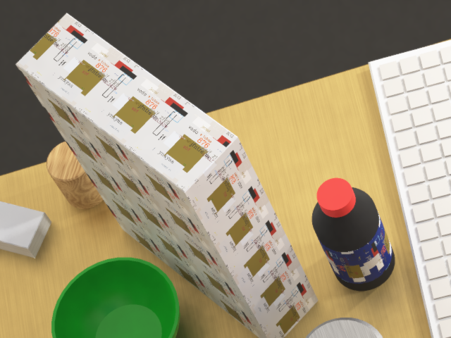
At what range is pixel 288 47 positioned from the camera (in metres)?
2.850

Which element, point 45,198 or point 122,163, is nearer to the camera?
point 122,163

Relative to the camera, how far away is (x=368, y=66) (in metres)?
1.784

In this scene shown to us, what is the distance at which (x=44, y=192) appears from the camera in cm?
180.6

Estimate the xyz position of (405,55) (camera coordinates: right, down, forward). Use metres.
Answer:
(0.165, -0.103, 1.763)

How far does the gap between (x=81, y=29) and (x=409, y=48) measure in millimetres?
1332

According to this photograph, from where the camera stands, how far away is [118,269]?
67.15 inches

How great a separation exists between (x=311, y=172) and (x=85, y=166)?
0.720ft

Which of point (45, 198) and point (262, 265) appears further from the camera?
point (45, 198)

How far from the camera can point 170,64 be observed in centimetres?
288.9

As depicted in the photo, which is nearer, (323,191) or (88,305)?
(323,191)

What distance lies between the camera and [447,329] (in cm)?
161.7

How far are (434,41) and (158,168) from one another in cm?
140.9

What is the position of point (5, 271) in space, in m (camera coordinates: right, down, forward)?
(-0.203, 0.094, 1.775)

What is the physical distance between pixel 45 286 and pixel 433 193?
0.364 metres

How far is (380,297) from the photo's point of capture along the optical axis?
166.6 centimetres

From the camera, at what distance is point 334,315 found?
5.474ft
